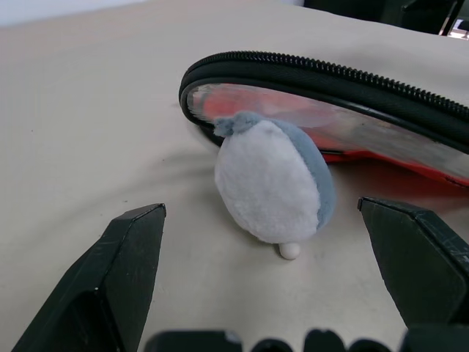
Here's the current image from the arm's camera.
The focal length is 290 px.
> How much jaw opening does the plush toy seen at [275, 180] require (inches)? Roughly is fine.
3 in
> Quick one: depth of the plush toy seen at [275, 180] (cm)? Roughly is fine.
14 cm
